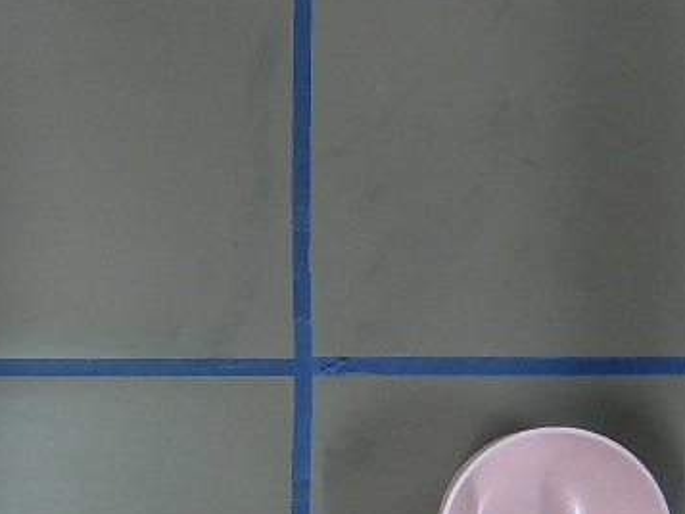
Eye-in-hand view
Input: Camera-to-spot at column 56, row 242 range, in millimetres? Use a full sentence.
Output: The spot at column 56, row 242 sits 478 mm from the camera.
Input: The spot at column 79, row 81 is how far from the camera, in millimetres? Use a full sentence.
Output: The image puts the spot at column 79, row 81 at a depth of 484 mm.
Input: what's the real distance the spot at column 434, row 420 to the spot at column 79, row 81
(Unit: millimetres) Use a full sentence.
Output: The 3D distance between the spot at column 434, row 420 and the spot at column 79, row 81 comes to 271 mm.
Input: Let me know the depth of the spot at column 359, row 45. (Unit: millimetres) Use a full sentence.
Output: The spot at column 359, row 45 has a depth from the camera of 504 mm.
Input: I want to know how far the spot at column 580, row 37 is from the camera. (Unit: millimetres) Use a full sentence.
Output: From where the picture was taken, the spot at column 580, row 37 is about 519 mm away.
Input: Camera distance of the spot at column 434, row 420, in millimetres? Use a full sentence.
Output: Measured from the camera, the spot at column 434, row 420 is 498 mm away.
Input: The spot at column 359, row 45 and the spot at column 580, row 37: distance, in millimetres? Use a full sentence.
Output: The direct distance between the spot at column 359, row 45 and the spot at column 580, row 37 works out to 125 mm.
Input: How far back from the lens is the spot at column 156, row 259, in millimetres? Use a full sentence.
Output: The distance from the camera to the spot at column 156, row 259 comes out to 484 mm.
